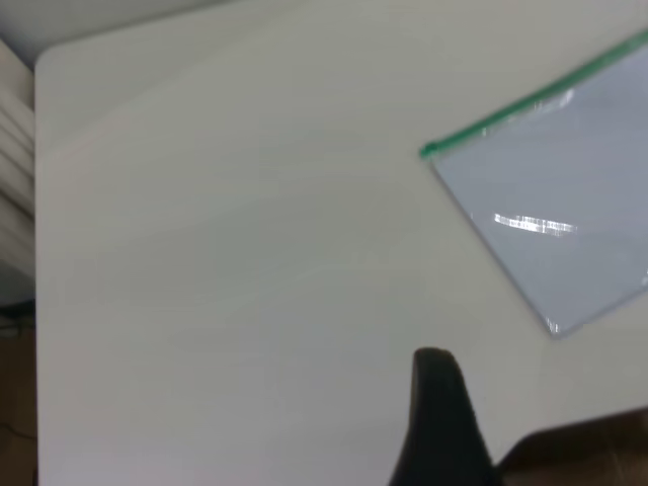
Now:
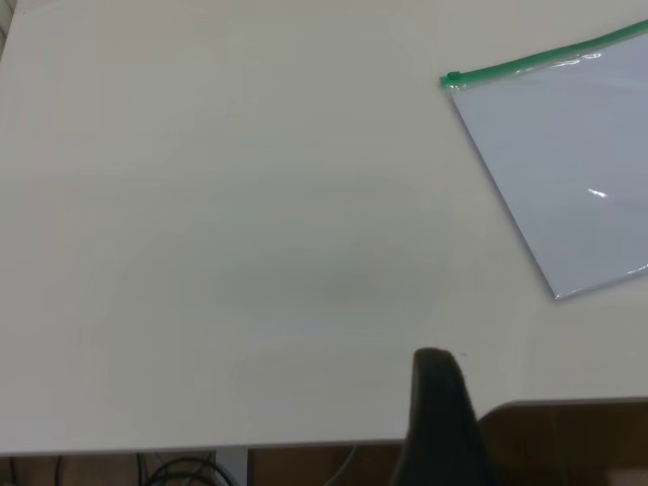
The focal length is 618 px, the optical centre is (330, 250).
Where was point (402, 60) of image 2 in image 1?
[383, 137]
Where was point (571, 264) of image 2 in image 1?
[562, 302]
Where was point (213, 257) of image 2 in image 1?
[259, 352]
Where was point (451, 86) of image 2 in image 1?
[431, 155]
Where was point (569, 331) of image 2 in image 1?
[570, 362]
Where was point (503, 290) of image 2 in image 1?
[509, 335]
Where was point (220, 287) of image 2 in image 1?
[271, 377]
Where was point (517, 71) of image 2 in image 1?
[486, 128]
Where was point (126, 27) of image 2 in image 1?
[138, 153]
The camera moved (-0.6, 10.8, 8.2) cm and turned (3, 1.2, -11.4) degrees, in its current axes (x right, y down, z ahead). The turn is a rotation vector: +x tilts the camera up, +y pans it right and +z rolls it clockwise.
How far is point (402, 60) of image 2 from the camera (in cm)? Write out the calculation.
Same point in image 1: (383, 137)
Lens distortion: small
Corrected for the turn = (383, 137) rotated by (-3, -1.2, 11.4) degrees = (388, 181)
Disparity in y = 181 - 60 = 121 px
Pixels from centre = 181 - 250 = -69 px
Depth = (focal length · move down - pixels from centre · move ahead) / disparity = (618 · 10.8 - (-69) · 8.2) / 121 = (6674.4 - (-565.8)) / 121 = 7240.2 / 121 = 59.8 cm
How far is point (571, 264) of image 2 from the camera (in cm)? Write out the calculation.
Same point in image 1: (562, 302)
Lens distortion: small
Corrected for the turn = (562, 302) rotated by (-3, -1.2, 11.4) degrees = (531, 378)
Disparity in y = 378 - 264 = 114 px
Pixels from centre = 378 - 250 = 128 px
Depth = (focal length · move down - pixels from centre · move ahead) / disparity = (618 · 10.8 - 128 · 8.2) / 114 = (6674.4 - 1049.6) / 114 = 5624.8 / 114 = 49.3 cm
